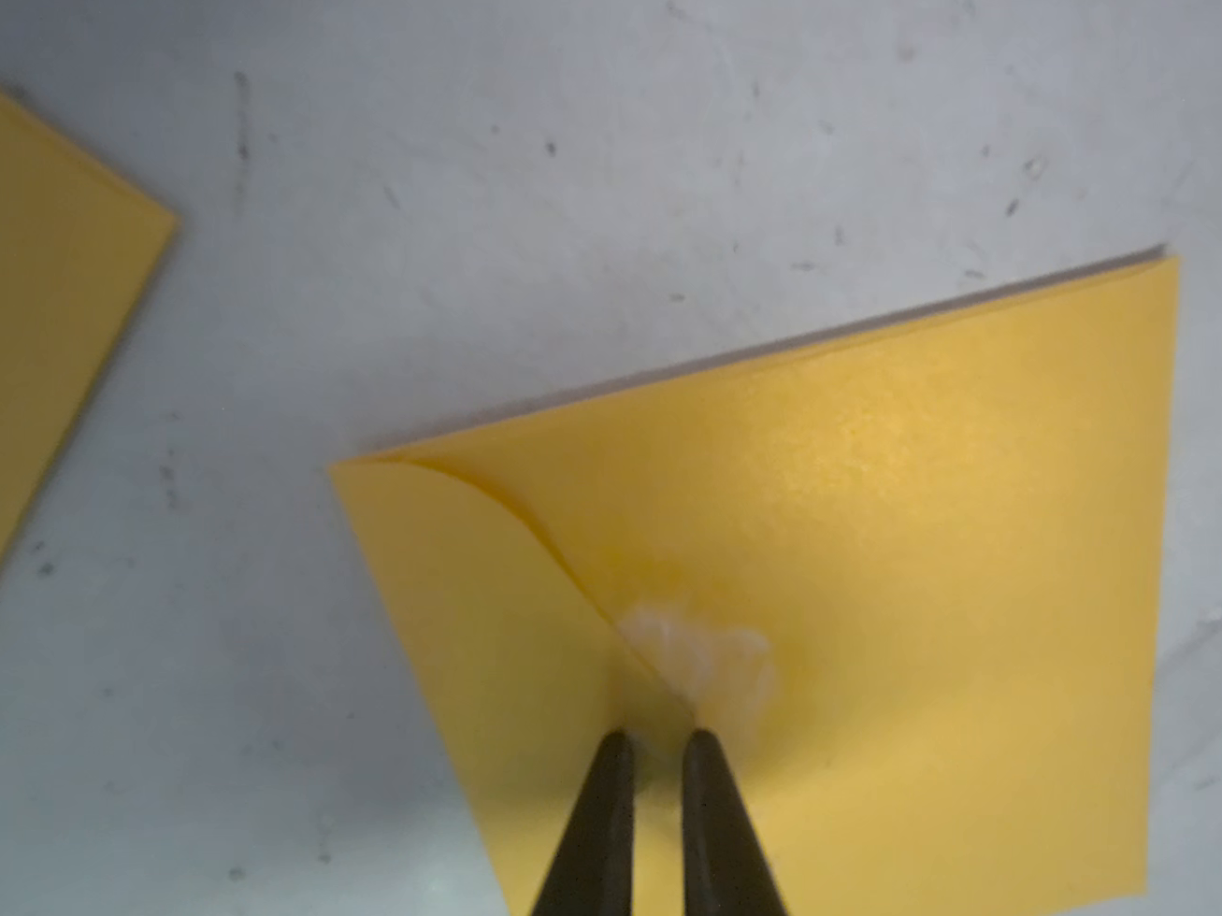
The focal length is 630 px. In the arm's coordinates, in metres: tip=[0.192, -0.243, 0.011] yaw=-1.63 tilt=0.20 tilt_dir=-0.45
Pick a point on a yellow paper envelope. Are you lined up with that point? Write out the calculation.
Yellow paper envelope: pixel (879, 506)
Where the gripper would land: (667, 758)
Offset right in the picture ~ 0.030 m
Offset up in the picture ~ 0.039 m
Picture right, in the arm's axes = (cos(yaw), sin(yaw)) = (cos(-1.63), sin(-1.63)) = (-0.059, -0.998)
Picture up, in the arm's axes = (-sin(yaw), cos(yaw)) = (0.998, -0.059)
Move = offset right * picture right + offset up * picture up = 0.030 * (-0.059, -0.998) + 0.039 * (0.998, -0.059) = (0.037, -0.032) m
Target = tip + move = (0.192, -0.243) + (0.037, -0.032) = (0.229, -0.275) m
Distance to move = sqrt(0.037**2 + (-0.032)**2) = 0.049 m
Lined up (within 0.02 m)? 0.049 >= 0.02, so no
